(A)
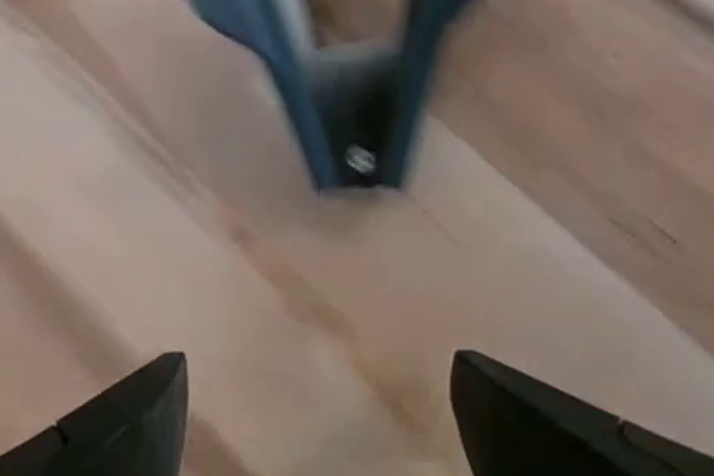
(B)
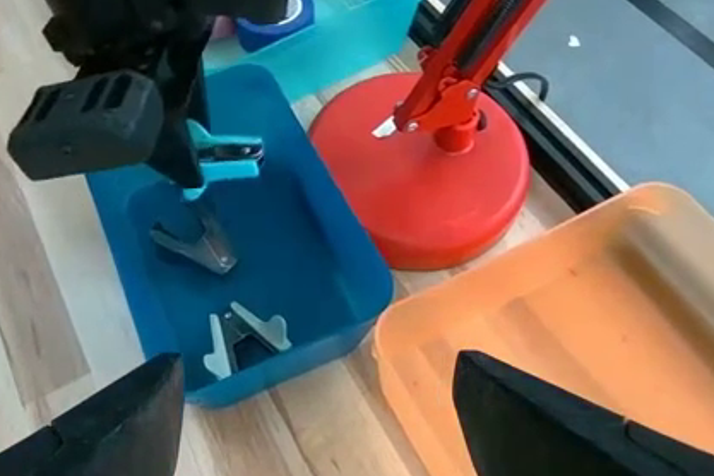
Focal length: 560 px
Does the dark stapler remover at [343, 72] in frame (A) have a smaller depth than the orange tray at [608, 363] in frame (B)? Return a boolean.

true

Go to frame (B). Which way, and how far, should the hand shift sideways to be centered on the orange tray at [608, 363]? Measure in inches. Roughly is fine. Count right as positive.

7

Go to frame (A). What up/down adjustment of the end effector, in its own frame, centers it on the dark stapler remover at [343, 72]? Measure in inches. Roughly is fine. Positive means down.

-2

